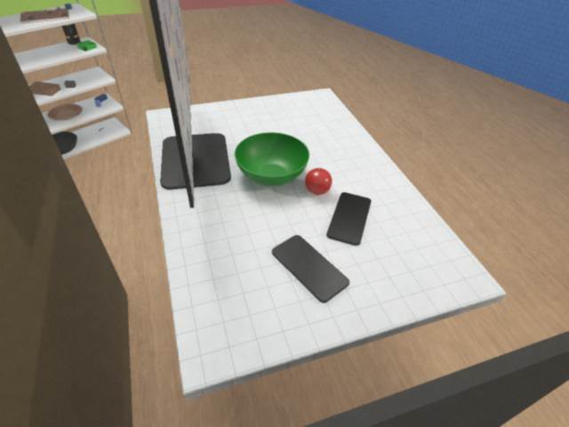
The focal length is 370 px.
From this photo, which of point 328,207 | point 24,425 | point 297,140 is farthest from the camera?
point 297,140

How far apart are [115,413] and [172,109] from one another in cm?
105.3

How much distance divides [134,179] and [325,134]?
1600 millimetres

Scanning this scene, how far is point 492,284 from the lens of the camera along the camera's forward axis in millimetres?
727

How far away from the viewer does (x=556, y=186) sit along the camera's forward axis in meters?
2.396

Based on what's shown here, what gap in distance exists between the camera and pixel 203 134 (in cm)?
103.7

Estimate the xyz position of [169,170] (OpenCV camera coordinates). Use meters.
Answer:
(-0.285, -0.107, 0.921)

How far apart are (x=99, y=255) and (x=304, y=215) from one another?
2.953 feet

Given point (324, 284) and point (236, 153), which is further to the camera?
point (236, 153)

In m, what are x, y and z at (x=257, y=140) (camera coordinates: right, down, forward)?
(-0.070, -0.189, 0.958)

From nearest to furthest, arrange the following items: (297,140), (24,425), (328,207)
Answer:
(24,425) → (328,207) → (297,140)

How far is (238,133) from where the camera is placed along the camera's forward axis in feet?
3.494

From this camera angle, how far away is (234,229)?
31.58 inches

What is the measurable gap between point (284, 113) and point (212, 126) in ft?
0.750

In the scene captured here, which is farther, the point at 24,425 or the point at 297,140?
the point at 297,140

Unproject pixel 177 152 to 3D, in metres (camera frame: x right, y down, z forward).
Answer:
(-0.281, -0.160, 0.975)

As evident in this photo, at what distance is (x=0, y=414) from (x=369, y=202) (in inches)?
30.70

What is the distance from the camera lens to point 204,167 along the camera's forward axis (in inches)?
36.77

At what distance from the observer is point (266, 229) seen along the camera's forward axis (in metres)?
0.806

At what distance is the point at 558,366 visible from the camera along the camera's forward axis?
0.494 meters

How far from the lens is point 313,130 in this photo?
43.03 inches

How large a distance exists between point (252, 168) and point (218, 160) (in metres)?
0.092
